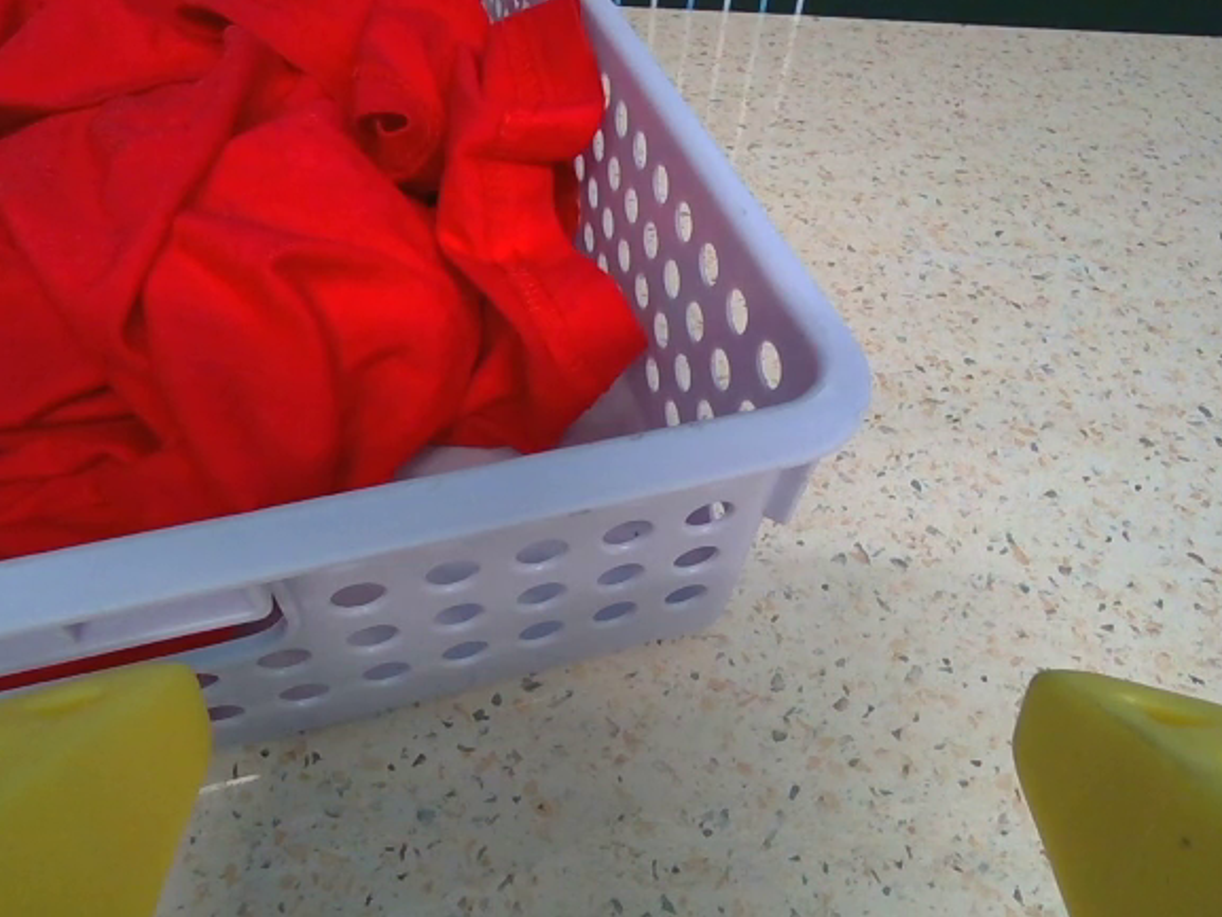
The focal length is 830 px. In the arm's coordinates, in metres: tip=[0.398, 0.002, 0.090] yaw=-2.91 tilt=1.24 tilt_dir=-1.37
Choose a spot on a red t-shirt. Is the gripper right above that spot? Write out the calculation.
Red t-shirt: at (240, 263)
Where the gripper would land: (581, 895)
Offset right in the image ≈ -0.076 m
Offset up in the image ≈ 0.098 m
Image right, in the arm's axes = (cos(yaw), sin(yaw)) = (cos(-2.91), sin(-2.91)) = (-0.973, -0.230)
Image up, in the arm's axes = (-sin(yaw), cos(yaw)) = (0.230, -0.973)
Move = offset right · image right + offset up · image up = -0.076 · (-0.973, -0.230) + 0.098 · (0.230, -0.973) = (0.096, -0.078) m
Goal = tip + move = (0.398, 0.002) + (0.096, -0.078) = (0.494, -0.076) m
Distance to move = √(0.096² + (-0.078)²) = 0.124 m
Lined up (within 0.02 m)? 0.124 ≥ 0.02, so no
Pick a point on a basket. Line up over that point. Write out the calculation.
Basket: at (558, 549)
Where the gripper would land: (581, 895)
Offset right in the image ≈ -0.006 m
Offset up in the image ≈ 0.038 m
Image right, in the arm's axes = (cos(yaw), sin(yaw)) = (cos(-2.91), sin(-2.91)) = (-0.973, -0.230)
Image up, in the arm's axes = (-sin(yaw), cos(yaw)) = (0.230, -0.973)
Move = offset right · image right + offset up · image up = -0.006 · (-0.973, -0.230) + 0.038 · (0.230, -0.973) = (0.015, -0.036) m
Goal = tip + move = (0.398, 0.002) + (0.015, -0.036) = (0.413, -0.034) m
Distance to move = √(0.015² + (-0.036)²) = 0.039 m
Lined up before moving (within 0.02 m)? 0.039 ≥ 0.02, so no
